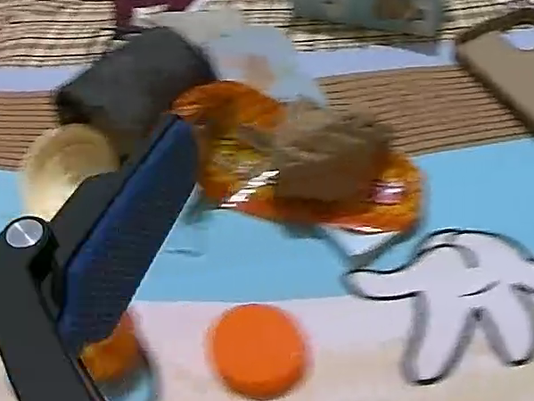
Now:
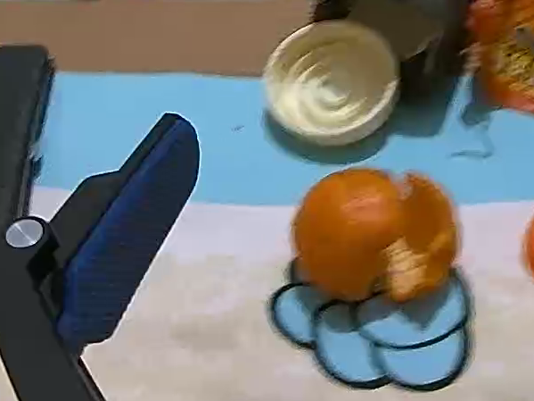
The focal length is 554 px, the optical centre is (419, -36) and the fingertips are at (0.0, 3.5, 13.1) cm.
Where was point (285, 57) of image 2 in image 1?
[38, 157]
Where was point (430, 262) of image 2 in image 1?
[104, 355]
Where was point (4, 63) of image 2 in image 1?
out of view
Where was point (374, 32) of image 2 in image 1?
[101, 136]
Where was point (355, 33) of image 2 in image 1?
[90, 136]
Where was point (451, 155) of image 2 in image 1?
[169, 253]
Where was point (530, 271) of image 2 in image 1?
[215, 371]
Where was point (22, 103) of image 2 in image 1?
out of view
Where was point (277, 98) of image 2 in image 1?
[31, 195]
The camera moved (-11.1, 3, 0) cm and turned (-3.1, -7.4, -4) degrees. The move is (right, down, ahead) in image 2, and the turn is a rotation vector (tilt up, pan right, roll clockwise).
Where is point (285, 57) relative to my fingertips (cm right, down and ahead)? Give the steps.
Match in image 1: (38, 157)
Lens distortion: too large to triangulate
Depth by eye ≈ 25.4 cm
Right of the camera ≈ -6.3 cm
Down from the camera ≈ 4.4 cm
Offset = (right, down, depth) − fingertips = (-6.3, 4.4, 25.4) − (0.0, 3.5, 13.1) = (-6.3, 0.9, 12.3) cm
Between the fingers? no
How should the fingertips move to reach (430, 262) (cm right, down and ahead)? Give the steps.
Match in image 1: (104, 355)
Lens distortion: too large to triangulate
Depth by eye ≈ 16.0 cm
Right of the camera ≈ 0.4 cm
Down from the camera ≈ 9.6 cm
Offset = (right, down, depth) − fingertips = (0.4, 9.6, 16.0) − (0.0, 3.5, 13.1) = (0.4, 6.1, 2.9) cm
Between the fingers? no
